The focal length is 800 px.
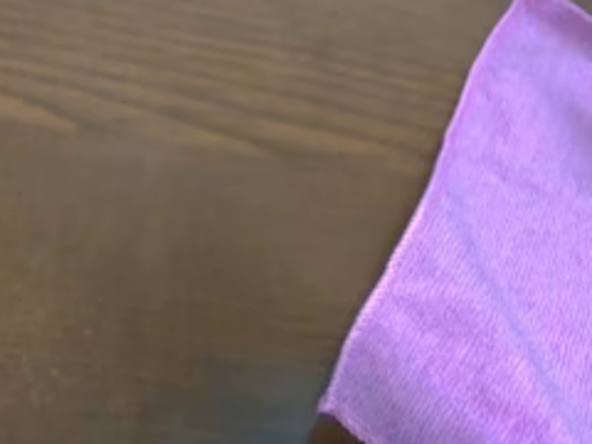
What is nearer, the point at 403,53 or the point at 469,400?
the point at 469,400

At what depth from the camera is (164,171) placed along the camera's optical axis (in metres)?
0.307

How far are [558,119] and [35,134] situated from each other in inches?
9.11

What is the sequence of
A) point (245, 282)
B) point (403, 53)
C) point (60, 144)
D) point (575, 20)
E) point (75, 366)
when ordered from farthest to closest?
point (575, 20) → point (403, 53) → point (60, 144) → point (245, 282) → point (75, 366)

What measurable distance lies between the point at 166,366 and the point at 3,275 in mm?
62

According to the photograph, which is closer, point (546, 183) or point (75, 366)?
point (75, 366)

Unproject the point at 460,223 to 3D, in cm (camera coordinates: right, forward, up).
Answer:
(6.5, 31.4, 0.0)

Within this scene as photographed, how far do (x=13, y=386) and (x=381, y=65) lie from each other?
0.217 meters

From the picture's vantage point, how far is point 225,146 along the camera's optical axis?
32.1 centimetres

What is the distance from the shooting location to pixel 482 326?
0.929 feet

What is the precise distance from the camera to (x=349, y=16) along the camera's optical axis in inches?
15.61

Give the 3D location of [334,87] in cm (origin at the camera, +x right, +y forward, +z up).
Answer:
(1.8, 35.8, 6.1)

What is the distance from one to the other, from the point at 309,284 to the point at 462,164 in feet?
0.319

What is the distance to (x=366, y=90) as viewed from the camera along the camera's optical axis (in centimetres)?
36.1

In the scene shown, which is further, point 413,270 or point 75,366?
point 413,270

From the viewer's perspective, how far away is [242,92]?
34.4 cm

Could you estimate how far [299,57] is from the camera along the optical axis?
367 millimetres

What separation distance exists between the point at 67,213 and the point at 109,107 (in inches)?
2.26

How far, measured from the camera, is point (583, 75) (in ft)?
1.303

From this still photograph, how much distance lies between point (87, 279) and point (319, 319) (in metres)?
0.078

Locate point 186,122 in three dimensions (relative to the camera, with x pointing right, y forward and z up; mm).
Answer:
(-44, 327, 41)

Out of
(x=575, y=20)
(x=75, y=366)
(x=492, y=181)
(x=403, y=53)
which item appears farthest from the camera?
(x=575, y=20)

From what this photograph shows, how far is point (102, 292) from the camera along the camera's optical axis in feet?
0.878
